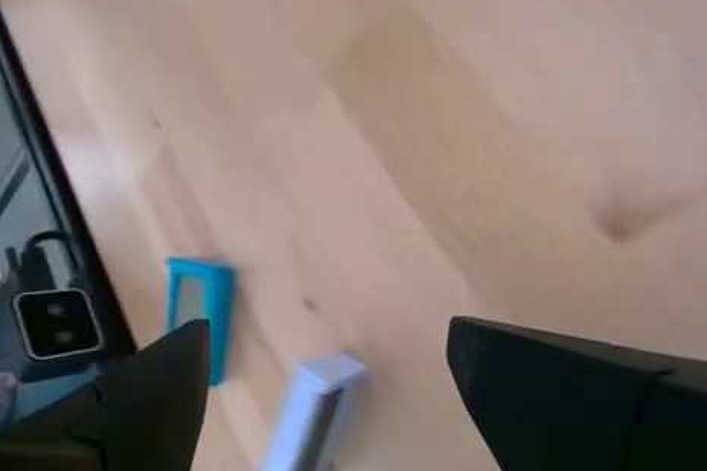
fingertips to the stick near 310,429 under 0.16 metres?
yes
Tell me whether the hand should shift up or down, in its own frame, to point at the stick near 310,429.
down
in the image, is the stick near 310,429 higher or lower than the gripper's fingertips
lower
